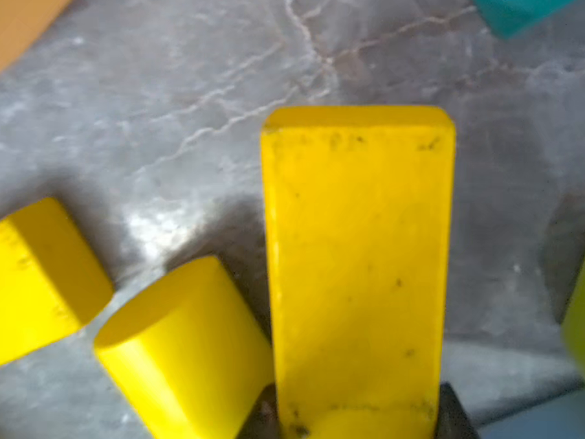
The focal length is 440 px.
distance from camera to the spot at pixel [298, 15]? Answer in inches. It's about 4 inches away.
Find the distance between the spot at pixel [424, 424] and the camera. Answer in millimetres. It's 81 millimetres away.
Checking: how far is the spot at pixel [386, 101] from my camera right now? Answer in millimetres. 92 millimetres from the camera.
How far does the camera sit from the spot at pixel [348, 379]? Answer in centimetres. The spot at pixel [348, 379] sits about 8 centimetres away.
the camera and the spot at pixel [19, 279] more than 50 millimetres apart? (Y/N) Y
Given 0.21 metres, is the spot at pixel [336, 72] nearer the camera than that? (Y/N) Y
